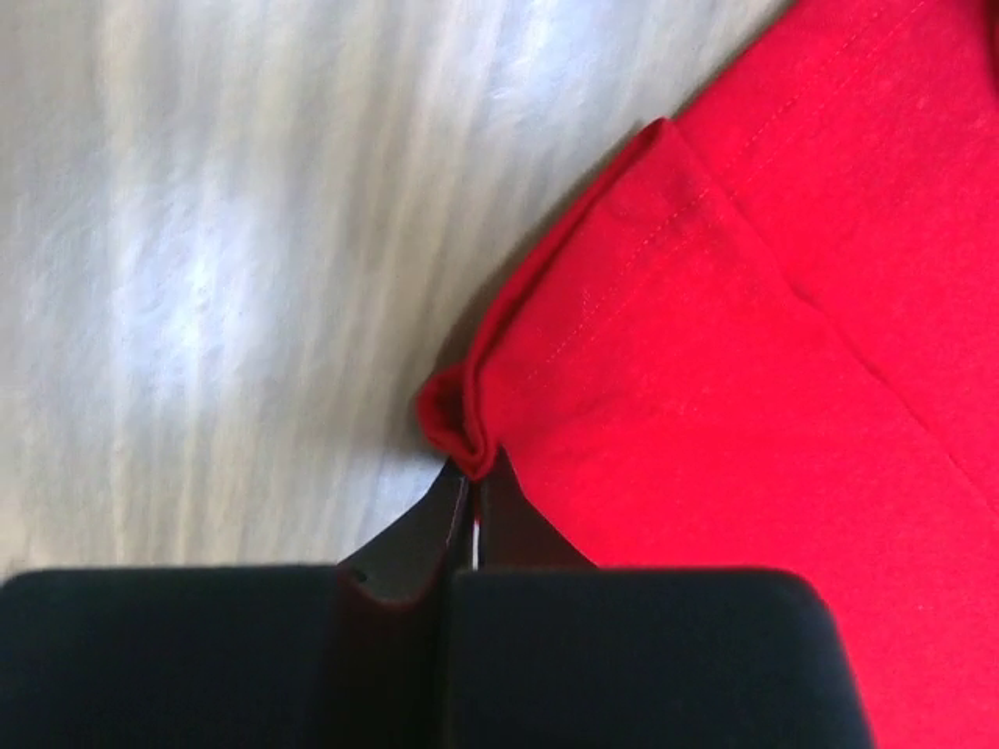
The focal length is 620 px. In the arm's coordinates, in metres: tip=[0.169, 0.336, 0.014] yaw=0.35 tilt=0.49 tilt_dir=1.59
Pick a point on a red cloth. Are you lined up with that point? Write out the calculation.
Red cloth: at (737, 367)
Where the gripper would land: (478, 458)
Offset right in the picture ~ 0.063 m
Offset up in the picture ~ 0.020 m
Picture right, in the arm's axes = (cos(yaw), sin(yaw)) = (cos(0.35), sin(0.35)) = (0.939, 0.343)
Picture up, in the arm's axes = (-sin(yaw), cos(yaw)) = (-0.343, 0.939)
Move = offset right * picture right + offset up * picture up = 0.063 * (0.939, 0.343) + 0.020 * (-0.343, 0.939) = (0.052, 0.040) m
Target = tip + move = (0.169, 0.336) + (0.052, 0.040) = (0.221, 0.376) m
Length of the move = sqrt(0.052**2 + 0.040**2) = 0.066 m
Lined up (within 0.02 m)? 0.066 >= 0.02, so no
